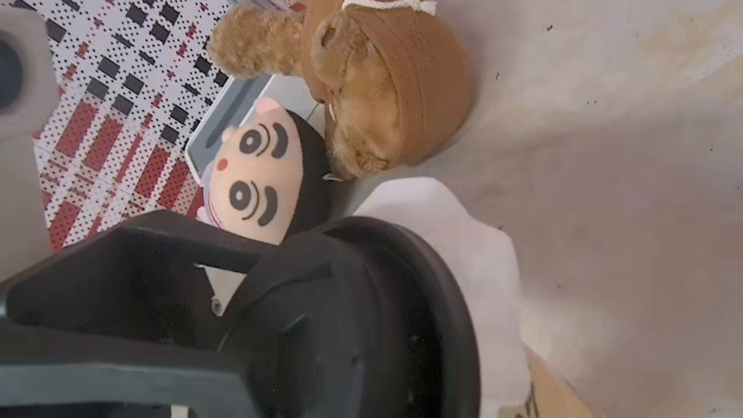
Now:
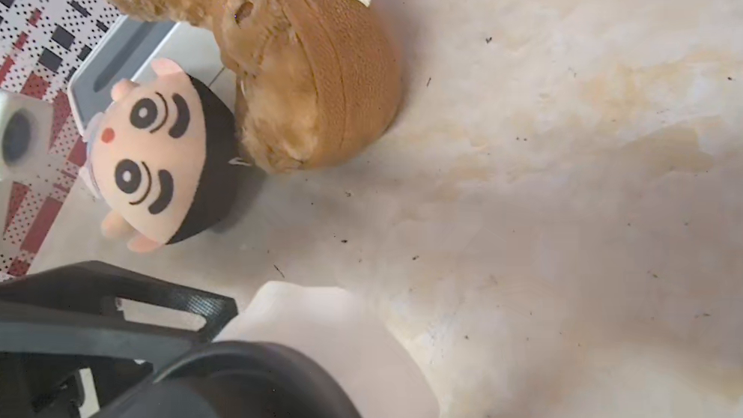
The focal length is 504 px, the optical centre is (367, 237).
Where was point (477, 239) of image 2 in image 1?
[559, 197]
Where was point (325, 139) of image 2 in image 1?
[406, 133]
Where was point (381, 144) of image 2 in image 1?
[458, 138]
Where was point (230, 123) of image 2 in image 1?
[322, 144]
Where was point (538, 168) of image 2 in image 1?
[612, 122]
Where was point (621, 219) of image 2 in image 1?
[701, 148]
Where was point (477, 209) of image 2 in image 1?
[556, 171]
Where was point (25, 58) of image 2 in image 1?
[150, 134]
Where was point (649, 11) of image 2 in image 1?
out of view
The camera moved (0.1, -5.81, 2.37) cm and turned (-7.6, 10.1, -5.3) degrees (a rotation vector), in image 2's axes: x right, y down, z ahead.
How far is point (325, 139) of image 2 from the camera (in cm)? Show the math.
Match in image 1: (406, 133)
Lens distortion: small, but non-square pixels can throw off triangulation
Depth by eye ≈ 32.9 cm
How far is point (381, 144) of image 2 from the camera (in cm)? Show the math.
Match in image 1: (458, 138)
Lens distortion: small
Corrected for the turn = (458, 138) rotated by (7.6, -10.1, 5.3) degrees = (382, 74)
Disparity in y = 74 − 144 = -70 px
Pixels from centre = 74 − 237 = -163 px
Depth = (focal length × move down − pixels from centre × move ahead) ÷ disparity = (504 × (-5.81) − (-163) × 2.37) ÷ (-70) = (-2928.24 − (-386.31)) ÷ (-70) = -2541.93 ÷ (-70) = 36.3 cm
